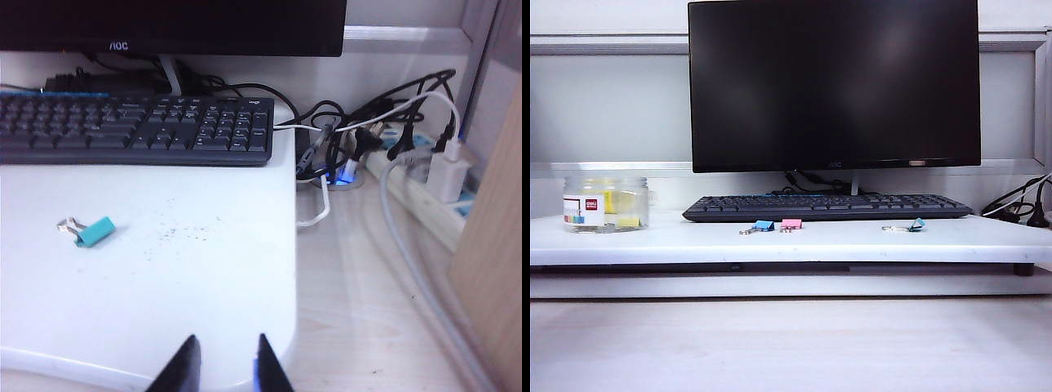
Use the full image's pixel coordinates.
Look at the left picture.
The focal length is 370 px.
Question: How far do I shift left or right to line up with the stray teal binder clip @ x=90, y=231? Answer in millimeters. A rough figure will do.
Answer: left by 124 millimeters

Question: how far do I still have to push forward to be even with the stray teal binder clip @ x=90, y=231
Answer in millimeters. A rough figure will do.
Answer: 156 millimeters

